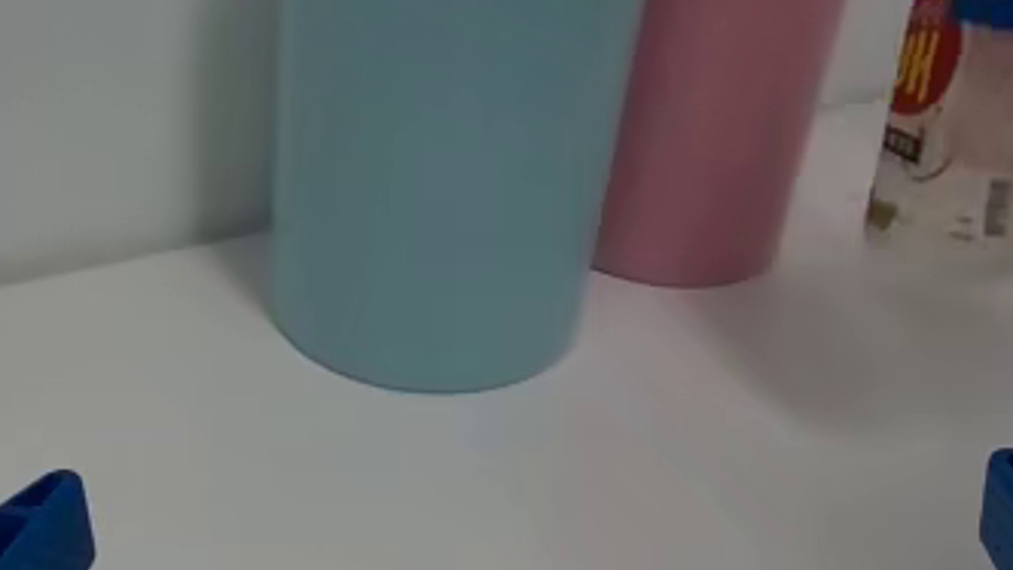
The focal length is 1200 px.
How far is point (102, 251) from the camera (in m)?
0.551
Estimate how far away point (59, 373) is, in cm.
46.8
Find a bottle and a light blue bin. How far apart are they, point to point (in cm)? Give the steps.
Bottle: at (971, 141), depth ~ 55.0 cm
Light blue bin: at (459, 47), depth ~ 42.7 cm
Offset across the image ~ 22.8 cm
Depth offset = 55.0 - 42.7 = 12.3 cm
Total distance = sqrt(offset across the image**2 + depth offset**2) = sqrt(22.8**2 + 12.3**2) = 25.9 cm
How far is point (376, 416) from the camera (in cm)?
46.8
